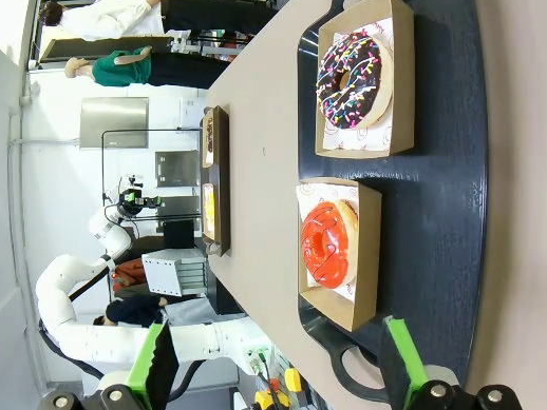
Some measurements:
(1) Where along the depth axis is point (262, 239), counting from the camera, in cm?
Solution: about 72 centimetres
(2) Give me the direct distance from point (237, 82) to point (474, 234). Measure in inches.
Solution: about 28 inches
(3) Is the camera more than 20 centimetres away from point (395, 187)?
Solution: yes
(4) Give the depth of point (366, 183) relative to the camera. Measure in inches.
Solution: about 15 inches
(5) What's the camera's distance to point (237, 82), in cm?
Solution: about 85 centimetres
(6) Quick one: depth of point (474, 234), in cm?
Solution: about 25 centimetres
